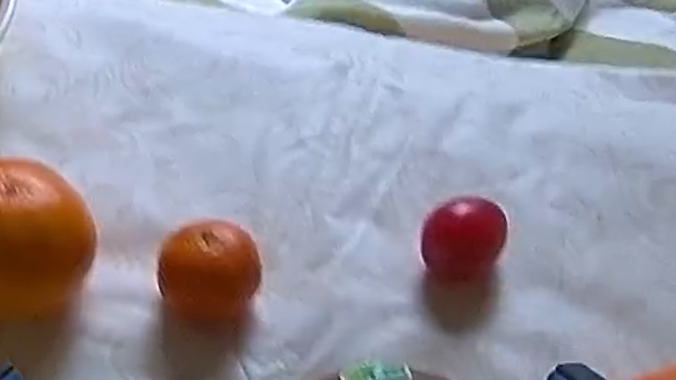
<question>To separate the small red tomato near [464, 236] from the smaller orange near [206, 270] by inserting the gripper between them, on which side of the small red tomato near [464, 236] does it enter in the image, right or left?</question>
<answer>left</answer>
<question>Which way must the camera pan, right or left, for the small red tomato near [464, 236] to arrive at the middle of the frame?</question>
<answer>right</answer>
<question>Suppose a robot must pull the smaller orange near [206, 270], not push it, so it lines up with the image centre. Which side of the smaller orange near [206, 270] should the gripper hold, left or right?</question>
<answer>right</answer>
